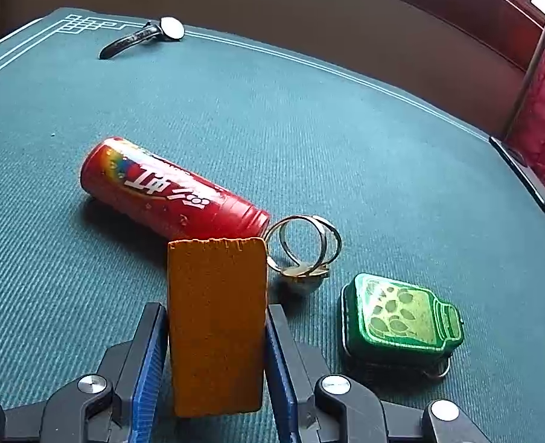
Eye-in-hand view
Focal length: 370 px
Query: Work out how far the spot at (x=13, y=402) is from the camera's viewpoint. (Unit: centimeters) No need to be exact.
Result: 10 cm
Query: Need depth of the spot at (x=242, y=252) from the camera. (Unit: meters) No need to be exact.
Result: 0.11 m
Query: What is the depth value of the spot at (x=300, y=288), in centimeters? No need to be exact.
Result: 17 cm
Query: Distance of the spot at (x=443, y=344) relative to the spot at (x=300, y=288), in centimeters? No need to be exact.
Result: 7 cm
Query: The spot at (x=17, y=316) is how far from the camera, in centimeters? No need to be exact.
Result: 12 cm
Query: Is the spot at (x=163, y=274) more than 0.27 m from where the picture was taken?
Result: no
